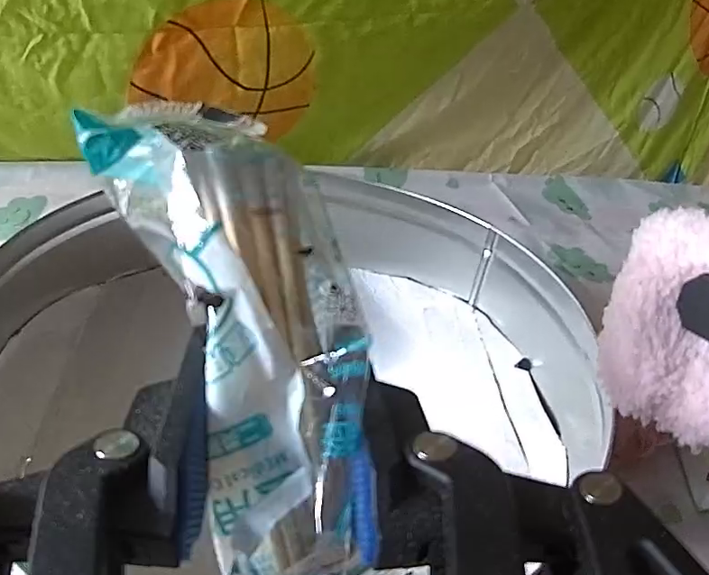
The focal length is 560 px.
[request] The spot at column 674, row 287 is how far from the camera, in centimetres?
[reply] The spot at column 674, row 287 lies at roughly 15.6 cm from the camera.
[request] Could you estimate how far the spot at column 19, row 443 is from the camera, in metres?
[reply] From where the picture was taken, the spot at column 19, row 443 is about 0.193 m away.
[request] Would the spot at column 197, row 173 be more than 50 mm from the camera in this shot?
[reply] yes
